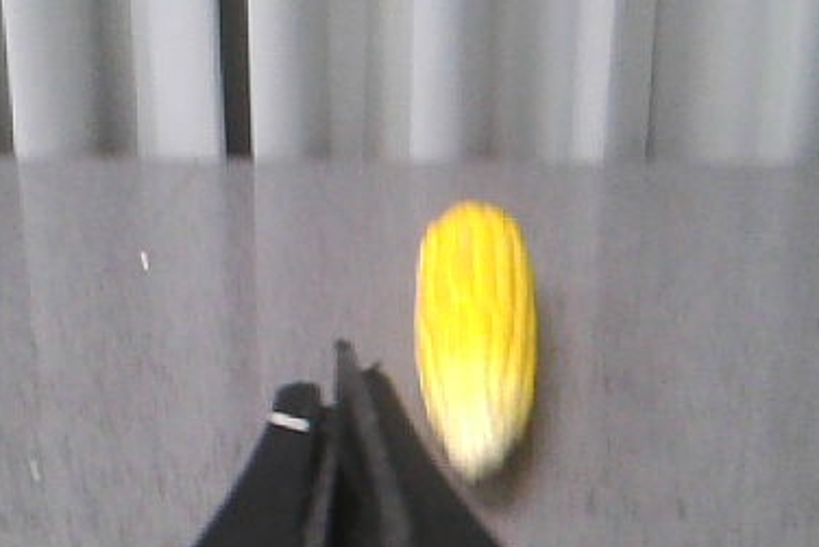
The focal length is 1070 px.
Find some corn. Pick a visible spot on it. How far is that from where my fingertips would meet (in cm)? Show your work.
Where the fingertips would meet: at (347, 461), depth: about 11.7 cm
Corn: at (473, 306), depth: about 41.2 cm
Forward = object depth - fingertip depth = 41.2 - 11.7 = 29.5 cm
Right of the fingertips: about 5.6 cm
Down from the fingertips: about 2.2 cm
Straight-line distance = sqrt(forward^2 + right^2 + down^2) = sqrt(29.5^2 + 5.6^2 + 2.2^2) = 30.1 cm
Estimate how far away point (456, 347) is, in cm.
39.2
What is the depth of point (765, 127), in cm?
75.6
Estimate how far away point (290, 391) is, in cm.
10.8
